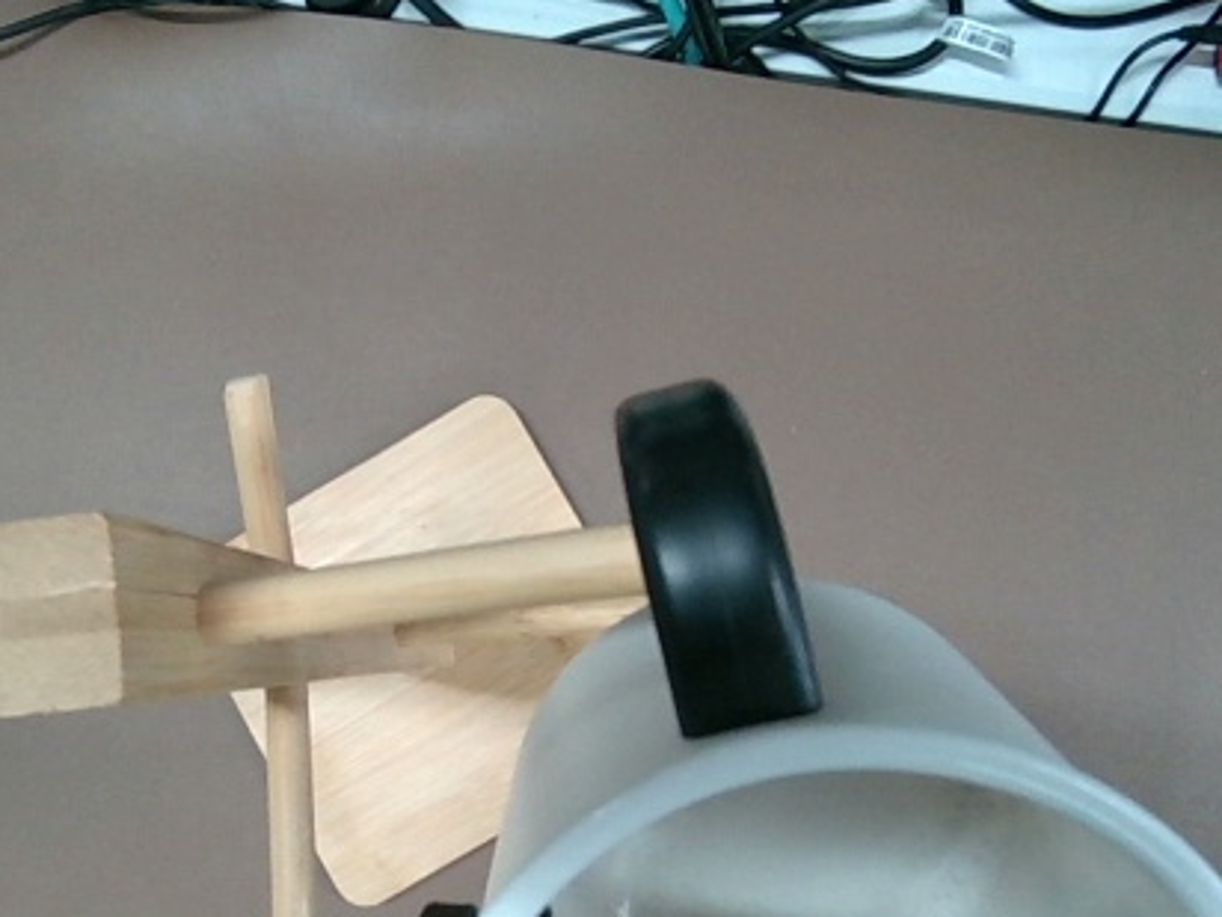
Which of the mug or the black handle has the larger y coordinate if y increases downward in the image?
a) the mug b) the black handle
a) the mug
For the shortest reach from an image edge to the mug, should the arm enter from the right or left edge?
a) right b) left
a) right
